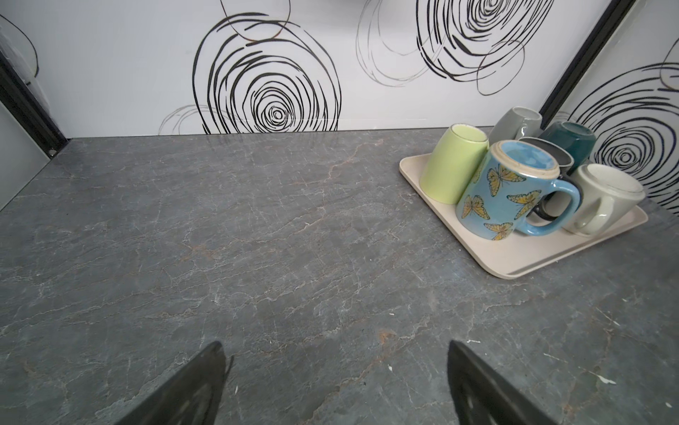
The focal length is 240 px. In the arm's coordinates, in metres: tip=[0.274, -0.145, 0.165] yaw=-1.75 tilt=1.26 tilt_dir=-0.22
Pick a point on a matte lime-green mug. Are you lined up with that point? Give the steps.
Matte lime-green mug: pixel (460, 149)
Going straight down, the gripper lands at: (316, 415)
Offset right in the picture ≈ 0.197 m
Offset up in the picture ≈ 0.290 m
Picture right, in the arm's axes = (cos(yaw), sin(yaw)) = (cos(-1.75), sin(-1.75)) = (-0.178, -0.984)
Picture up, in the arm's axes = (-sin(yaw), cos(yaw)) = (0.984, -0.178)
Move = offset right * picture right + offset up * picture up = 0.197 * (-0.178, -0.984) + 0.290 * (0.984, -0.178) = (0.250, -0.245) m
New position = tip + move = (0.274, -0.145) + (0.250, -0.245) = (0.524, -0.390) m
Length of the move = sqrt(0.250^2 + (-0.245)^2) = 0.350 m
Lined up (within 0.02 m)? 0.350 >= 0.02, so no
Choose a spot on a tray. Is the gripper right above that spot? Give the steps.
Tray: pixel (510, 257)
Going straight down, the gripper lands at: (316, 415)
Offset right in the picture ≈ 0.272 m
Offset up in the picture ≈ 0.172 m
Picture right, in the arm's axes = (cos(yaw), sin(yaw)) = (cos(-1.75), sin(-1.75)) = (-0.178, -0.984)
Picture up, in the arm's axes = (-sin(yaw), cos(yaw)) = (0.984, -0.178)
Move = offset right * picture right + offset up * picture up = 0.272 * (-0.178, -0.984) + 0.172 * (0.984, -0.178) = (0.121, -0.298) m
New position = tip + move = (0.274, -0.145) + (0.121, -0.298) = (0.395, -0.443) m
Length of the move = sqrt(0.121^2 + (-0.298)^2) = 0.322 m
Lined up (within 0.02 m)? 0.322 >= 0.02, so no
